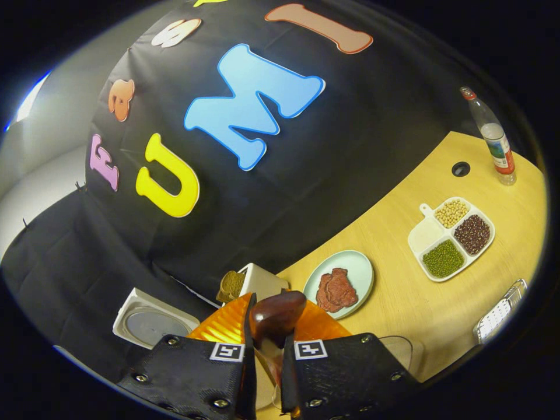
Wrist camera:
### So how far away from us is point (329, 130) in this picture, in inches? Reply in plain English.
Point (329, 130) has a depth from the camera of 16.6in.

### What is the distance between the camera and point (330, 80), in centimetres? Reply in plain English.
The estimated depth of point (330, 80) from the camera is 33.8cm.

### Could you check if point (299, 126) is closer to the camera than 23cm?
nope

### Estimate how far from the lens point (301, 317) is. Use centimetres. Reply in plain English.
The z-distance from the camera to point (301, 317) is 9.8cm.

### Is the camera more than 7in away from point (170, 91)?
yep

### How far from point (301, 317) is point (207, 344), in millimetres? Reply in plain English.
Taking depth into account, point (207, 344) and point (301, 317) are 61mm apart.

